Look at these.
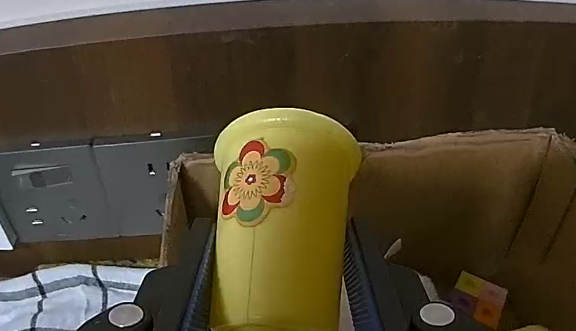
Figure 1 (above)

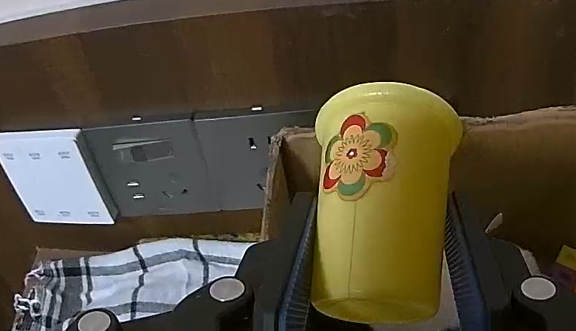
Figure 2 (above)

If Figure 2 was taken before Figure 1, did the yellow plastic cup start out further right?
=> yes
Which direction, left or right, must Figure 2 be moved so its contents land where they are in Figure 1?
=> left
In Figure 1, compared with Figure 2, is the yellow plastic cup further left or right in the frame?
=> left
